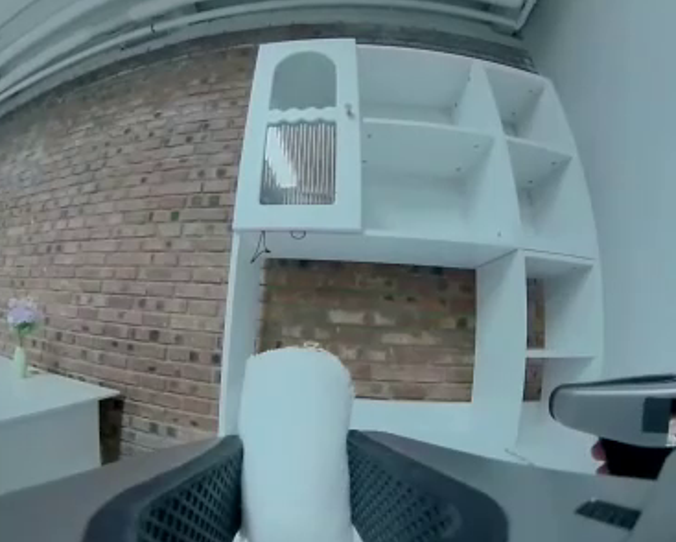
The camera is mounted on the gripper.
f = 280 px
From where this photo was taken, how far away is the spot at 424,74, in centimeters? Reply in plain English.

The camera sees the spot at 424,74 at a depth of 85.7 cm.

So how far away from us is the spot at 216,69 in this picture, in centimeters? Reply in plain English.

The spot at 216,69 is at a depth of 109.7 cm.

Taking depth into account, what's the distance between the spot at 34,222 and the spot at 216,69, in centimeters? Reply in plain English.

A straight line from the spot at 34,222 to the spot at 216,69 would be 118.4 cm long.

